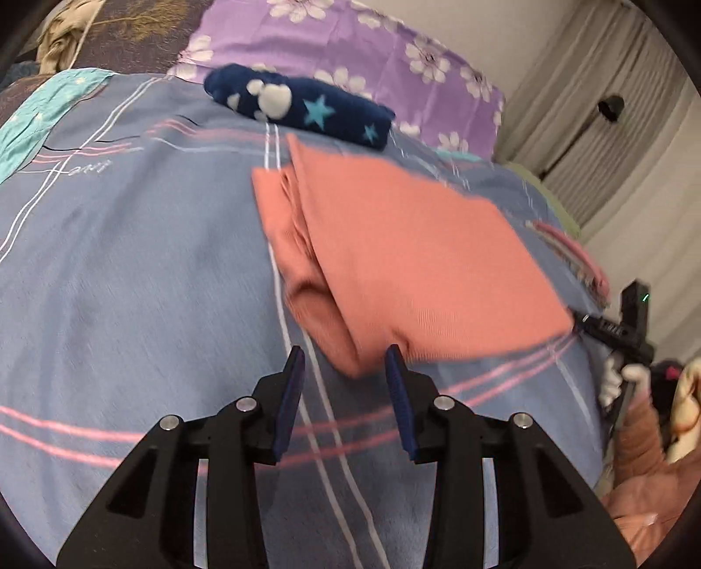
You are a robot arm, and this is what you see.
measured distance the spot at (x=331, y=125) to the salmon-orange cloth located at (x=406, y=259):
30 centimetres
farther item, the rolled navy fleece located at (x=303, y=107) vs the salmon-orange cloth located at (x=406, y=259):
the rolled navy fleece
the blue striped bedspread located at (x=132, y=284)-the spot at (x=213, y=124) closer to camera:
the blue striped bedspread located at (x=132, y=284)
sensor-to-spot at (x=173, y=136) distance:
23 centimetres
